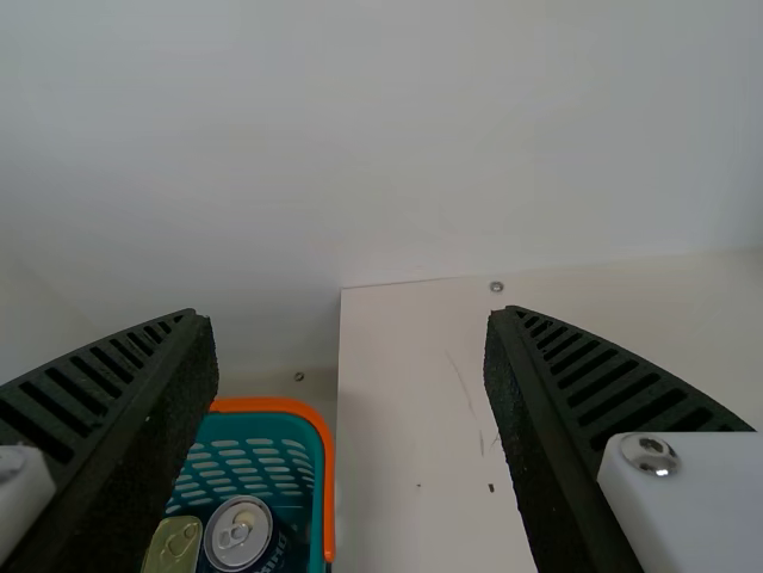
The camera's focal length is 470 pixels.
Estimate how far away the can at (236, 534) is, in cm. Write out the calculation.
Real size ~ 6.3 cm
Edge pixels: (205, 534), (286, 534)
Size in the image = 286 - 205 = 81 px
Distance = focal length * real size / size in the image = 470 * 6.3 / 81 = 36.6 cm
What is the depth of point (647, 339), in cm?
43.4
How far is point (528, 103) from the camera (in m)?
0.368
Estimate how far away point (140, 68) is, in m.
0.342
